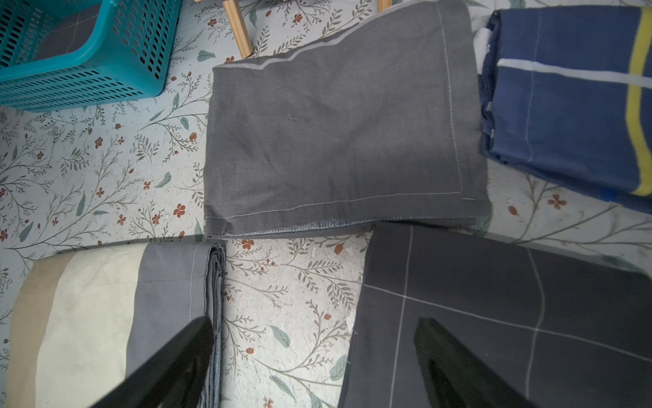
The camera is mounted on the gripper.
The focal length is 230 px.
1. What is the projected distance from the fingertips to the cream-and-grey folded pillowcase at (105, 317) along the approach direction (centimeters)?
That'd be 11.3 centimeters.
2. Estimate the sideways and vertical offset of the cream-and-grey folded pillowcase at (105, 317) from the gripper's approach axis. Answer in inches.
It's 9.6 inches left and 5.5 inches down in the gripper's frame.
